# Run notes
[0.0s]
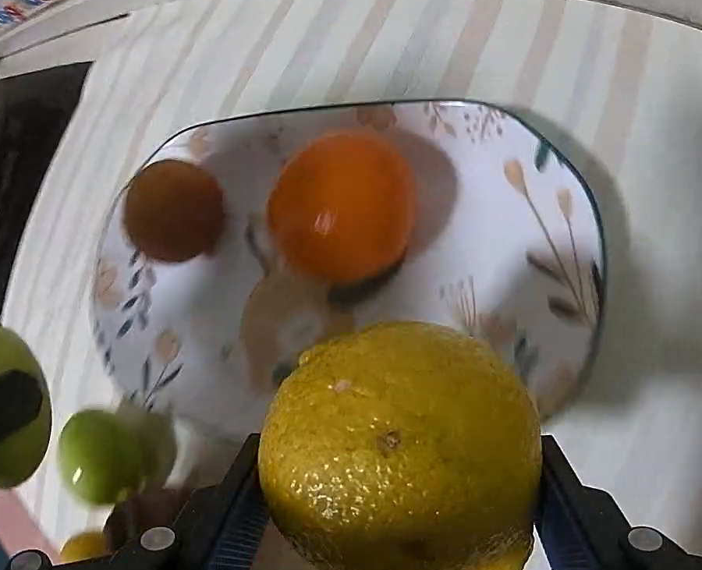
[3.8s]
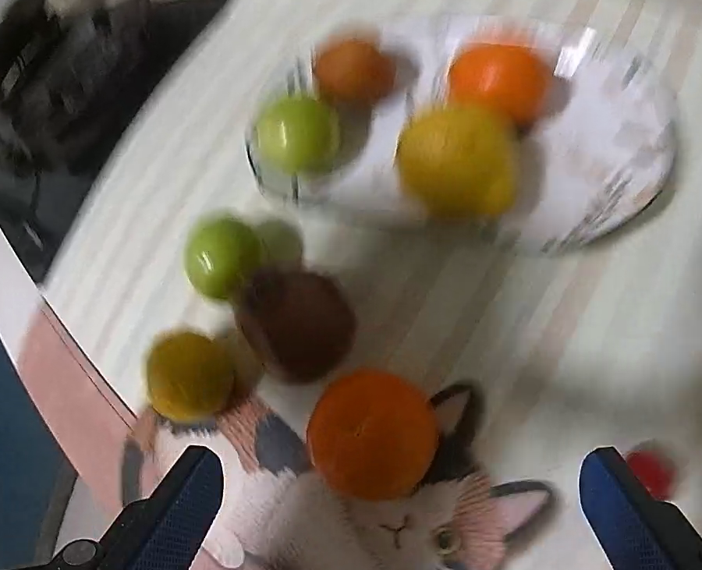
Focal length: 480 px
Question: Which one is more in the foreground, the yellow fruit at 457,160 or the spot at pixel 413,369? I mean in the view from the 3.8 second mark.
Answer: yellow fruit at 457,160

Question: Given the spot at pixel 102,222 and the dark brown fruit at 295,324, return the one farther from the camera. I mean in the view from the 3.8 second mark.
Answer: spot at pixel 102,222

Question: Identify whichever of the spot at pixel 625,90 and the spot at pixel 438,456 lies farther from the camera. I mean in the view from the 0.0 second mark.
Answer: spot at pixel 625,90

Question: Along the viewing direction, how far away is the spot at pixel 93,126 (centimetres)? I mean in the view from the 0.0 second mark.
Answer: 35.5

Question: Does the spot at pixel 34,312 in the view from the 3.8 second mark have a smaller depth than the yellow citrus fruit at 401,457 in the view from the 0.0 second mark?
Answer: no

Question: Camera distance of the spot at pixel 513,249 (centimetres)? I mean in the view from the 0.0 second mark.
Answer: 18.0

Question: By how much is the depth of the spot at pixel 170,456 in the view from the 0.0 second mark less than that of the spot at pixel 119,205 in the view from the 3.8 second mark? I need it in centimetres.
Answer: 16.4

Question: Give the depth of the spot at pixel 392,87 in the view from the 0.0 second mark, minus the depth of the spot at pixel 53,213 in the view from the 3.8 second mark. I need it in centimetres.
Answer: -23.5

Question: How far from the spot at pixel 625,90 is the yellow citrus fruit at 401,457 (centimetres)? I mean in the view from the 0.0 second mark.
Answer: 19.2

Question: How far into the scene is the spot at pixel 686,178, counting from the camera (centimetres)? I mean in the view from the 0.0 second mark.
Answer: 16.1

